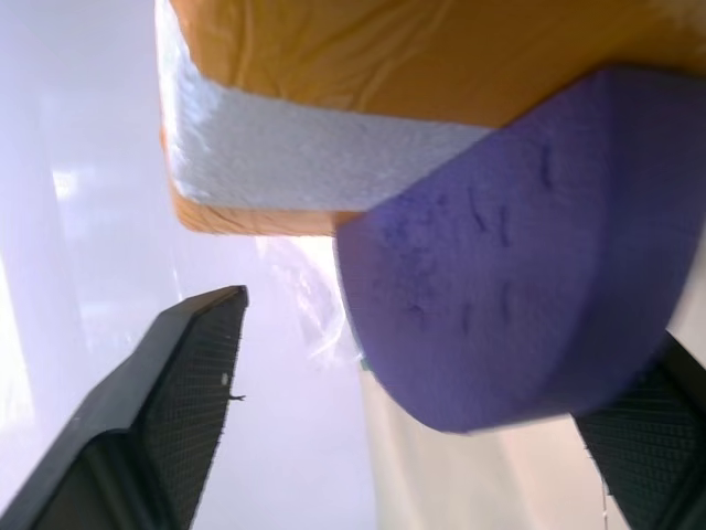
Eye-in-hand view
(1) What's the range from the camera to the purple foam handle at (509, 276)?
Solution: Maybe 6.0 centimeters.
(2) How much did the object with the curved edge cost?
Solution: Can't tell from the photo.
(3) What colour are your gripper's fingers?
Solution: Black.
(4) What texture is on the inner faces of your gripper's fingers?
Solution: They have a fine grid-like texture.
